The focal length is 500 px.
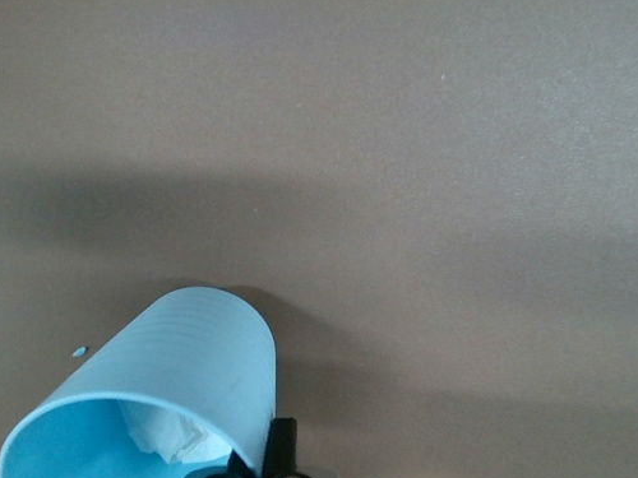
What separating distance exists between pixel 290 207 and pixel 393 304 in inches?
2.26

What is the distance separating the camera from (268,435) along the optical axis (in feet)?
0.473

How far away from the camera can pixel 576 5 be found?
17.9 cm

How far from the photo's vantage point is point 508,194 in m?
0.190

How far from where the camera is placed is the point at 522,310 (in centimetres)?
19.5

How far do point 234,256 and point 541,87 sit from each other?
134mm

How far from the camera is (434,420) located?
0.676 ft

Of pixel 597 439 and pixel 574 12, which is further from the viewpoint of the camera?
pixel 597 439

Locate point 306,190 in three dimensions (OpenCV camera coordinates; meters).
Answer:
(-0.005, -0.019, 0.199)

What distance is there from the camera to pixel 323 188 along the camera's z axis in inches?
7.79

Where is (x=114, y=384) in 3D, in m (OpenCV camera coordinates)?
(-0.050, 0.036, 0.118)

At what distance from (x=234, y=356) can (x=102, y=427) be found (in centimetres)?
5.8

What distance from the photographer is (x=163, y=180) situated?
205 millimetres

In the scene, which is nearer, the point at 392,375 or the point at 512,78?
the point at 512,78

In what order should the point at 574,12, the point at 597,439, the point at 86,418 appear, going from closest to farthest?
the point at 86,418, the point at 574,12, the point at 597,439

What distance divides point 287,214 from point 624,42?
5.33 inches

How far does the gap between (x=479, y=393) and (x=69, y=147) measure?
0.201 metres

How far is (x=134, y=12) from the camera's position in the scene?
0.196 meters

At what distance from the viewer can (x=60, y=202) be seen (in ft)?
0.694

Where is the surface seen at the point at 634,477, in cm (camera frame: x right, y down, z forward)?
(12.8, 9.7, 19.9)

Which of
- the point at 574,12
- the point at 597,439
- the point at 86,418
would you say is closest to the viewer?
the point at 86,418

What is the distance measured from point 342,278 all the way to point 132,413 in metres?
0.096
